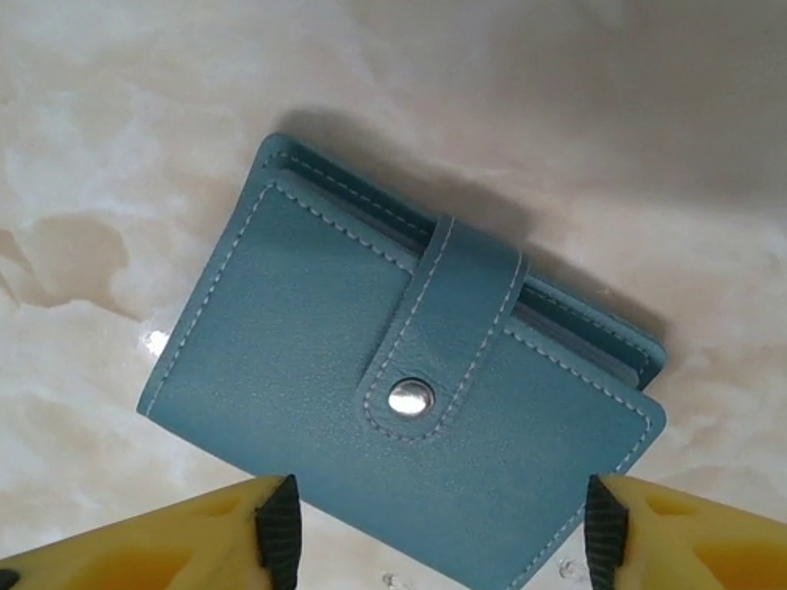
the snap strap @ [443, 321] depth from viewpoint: 5.0 in
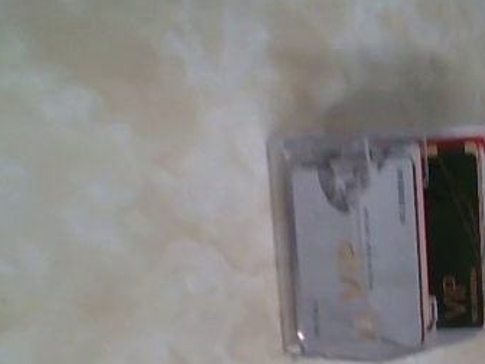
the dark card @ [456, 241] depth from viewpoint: 10.7 in
